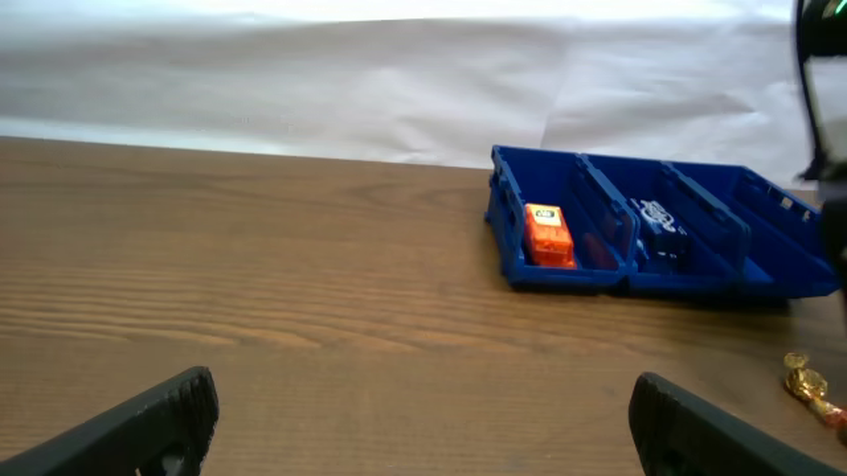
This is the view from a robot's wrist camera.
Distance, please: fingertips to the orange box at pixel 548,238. About 0.323 metres.
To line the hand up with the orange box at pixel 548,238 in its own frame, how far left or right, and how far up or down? Right by 0.104 metres, then down by 0.101 metres.
